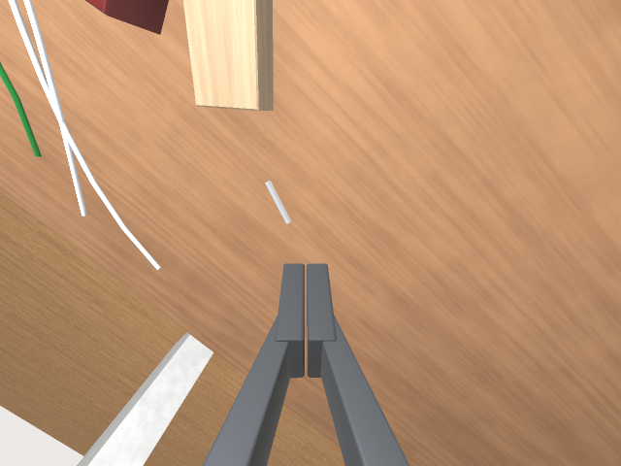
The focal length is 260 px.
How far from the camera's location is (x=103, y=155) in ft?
0.807

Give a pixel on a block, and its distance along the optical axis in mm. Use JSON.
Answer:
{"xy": [231, 52], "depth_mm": 160}

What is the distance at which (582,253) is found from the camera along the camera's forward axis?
0.201 meters

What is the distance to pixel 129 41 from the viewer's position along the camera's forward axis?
198 millimetres

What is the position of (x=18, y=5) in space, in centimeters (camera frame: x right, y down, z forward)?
(-22.9, -17.8, 20.2)

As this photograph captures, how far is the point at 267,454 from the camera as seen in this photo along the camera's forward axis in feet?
0.219

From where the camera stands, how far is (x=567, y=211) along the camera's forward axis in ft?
0.625

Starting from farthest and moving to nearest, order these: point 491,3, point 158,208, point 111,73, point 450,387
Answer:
1. point 450,387
2. point 158,208
3. point 111,73
4. point 491,3

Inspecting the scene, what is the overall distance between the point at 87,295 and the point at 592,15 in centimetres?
233.5

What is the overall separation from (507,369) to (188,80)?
39.7 centimetres

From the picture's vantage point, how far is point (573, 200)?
7.36 inches

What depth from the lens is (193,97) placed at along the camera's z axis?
20.7cm

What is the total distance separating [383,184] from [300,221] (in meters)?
0.079

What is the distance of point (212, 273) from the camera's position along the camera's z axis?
283mm

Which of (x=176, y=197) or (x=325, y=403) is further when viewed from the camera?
(x=325, y=403)

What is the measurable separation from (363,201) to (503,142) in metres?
0.104

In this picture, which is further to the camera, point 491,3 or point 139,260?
point 139,260

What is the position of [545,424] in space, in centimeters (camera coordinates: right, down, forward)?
(25.9, 21.1, 28.5)
